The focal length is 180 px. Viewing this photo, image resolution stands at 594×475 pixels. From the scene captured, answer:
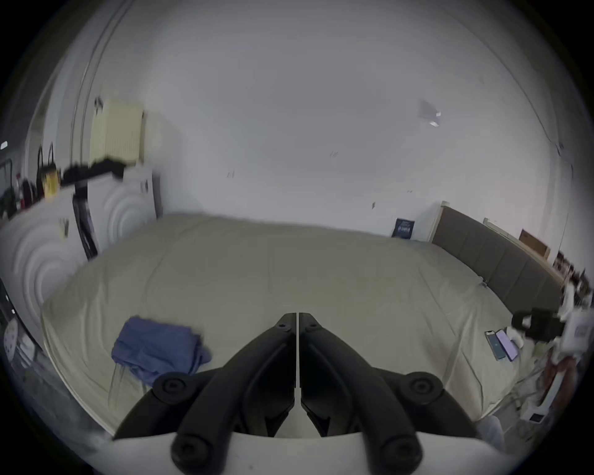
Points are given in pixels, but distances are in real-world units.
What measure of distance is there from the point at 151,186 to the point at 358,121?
58.43 inches

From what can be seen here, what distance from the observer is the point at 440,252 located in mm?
1012

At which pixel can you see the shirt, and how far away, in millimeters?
(159, 348), 270 millimeters

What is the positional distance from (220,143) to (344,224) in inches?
40.09

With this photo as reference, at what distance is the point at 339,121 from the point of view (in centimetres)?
92.2

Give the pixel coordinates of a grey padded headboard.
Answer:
[495,263]

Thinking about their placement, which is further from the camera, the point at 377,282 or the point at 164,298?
the point at 377,282

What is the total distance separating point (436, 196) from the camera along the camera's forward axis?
3.501ft

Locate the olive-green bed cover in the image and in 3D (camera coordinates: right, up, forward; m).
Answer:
(321, 272), at (0.096, -0.139, 0.692)

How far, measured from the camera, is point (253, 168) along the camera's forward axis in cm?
106.1

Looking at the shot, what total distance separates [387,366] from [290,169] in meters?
1.088

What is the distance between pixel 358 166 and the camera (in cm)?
103.4

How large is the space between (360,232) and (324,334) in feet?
3.998

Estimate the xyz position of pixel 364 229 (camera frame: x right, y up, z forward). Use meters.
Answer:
(0.485, 0.064, 1.203)

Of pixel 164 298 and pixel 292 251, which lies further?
pixel 292 251

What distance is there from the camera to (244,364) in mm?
58

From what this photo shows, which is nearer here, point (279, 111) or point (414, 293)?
point (414, 293)

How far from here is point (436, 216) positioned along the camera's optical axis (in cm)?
112.2

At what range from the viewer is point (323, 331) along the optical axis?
0.084 meters

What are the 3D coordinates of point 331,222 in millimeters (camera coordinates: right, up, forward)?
(235, 110, 1191)
